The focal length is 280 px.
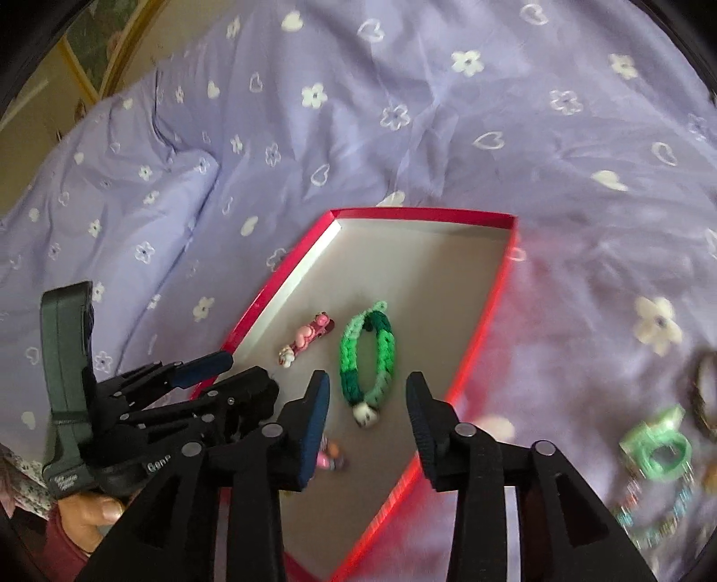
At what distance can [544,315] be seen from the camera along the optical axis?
0.509 feet

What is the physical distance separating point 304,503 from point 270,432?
0.12 meters

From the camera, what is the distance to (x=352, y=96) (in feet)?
1.07

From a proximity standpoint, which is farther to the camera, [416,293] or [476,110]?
[476,110]

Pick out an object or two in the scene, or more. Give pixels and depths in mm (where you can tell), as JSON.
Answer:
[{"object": "green ring", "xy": [659, 452]}, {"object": "beaded band", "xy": [654, 515]}, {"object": "dark bangle", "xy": [698, 394]}, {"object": "pink clip", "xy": [307, 338], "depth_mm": 226}, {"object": "green bracelet", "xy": [370, 358]}]

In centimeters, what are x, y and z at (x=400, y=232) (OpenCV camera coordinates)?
(3.6, -7.4, 26.5)

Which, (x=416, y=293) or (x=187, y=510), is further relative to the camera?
(x=416, y=293)

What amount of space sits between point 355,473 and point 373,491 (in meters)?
0.02

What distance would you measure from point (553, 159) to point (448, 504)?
0.31 m

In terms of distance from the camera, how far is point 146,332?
0.40 m

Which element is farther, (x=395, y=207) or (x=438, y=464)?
(x=395, y=207)

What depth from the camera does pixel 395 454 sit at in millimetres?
148

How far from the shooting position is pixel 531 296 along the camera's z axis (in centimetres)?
16.8

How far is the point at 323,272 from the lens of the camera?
28.5 centimetres

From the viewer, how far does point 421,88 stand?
0.29 m

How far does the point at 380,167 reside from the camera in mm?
326

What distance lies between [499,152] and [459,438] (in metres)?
0.29

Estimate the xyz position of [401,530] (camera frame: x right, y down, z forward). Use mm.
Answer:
(20, 123, 114)
